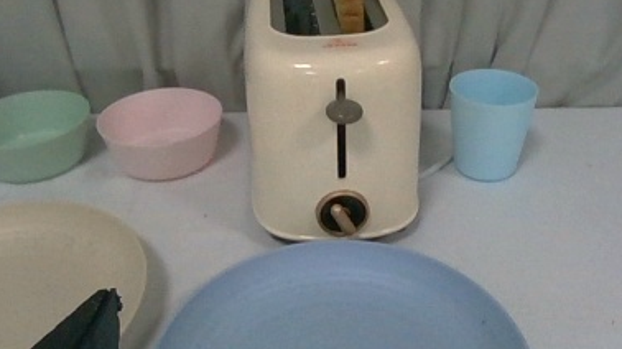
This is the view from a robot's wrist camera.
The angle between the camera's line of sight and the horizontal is 33 degrees.
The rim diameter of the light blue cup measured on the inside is 2.9 inches.
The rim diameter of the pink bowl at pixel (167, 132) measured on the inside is 4.3 inches.
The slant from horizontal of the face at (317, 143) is 89 degrees.
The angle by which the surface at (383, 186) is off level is 88 degrees.
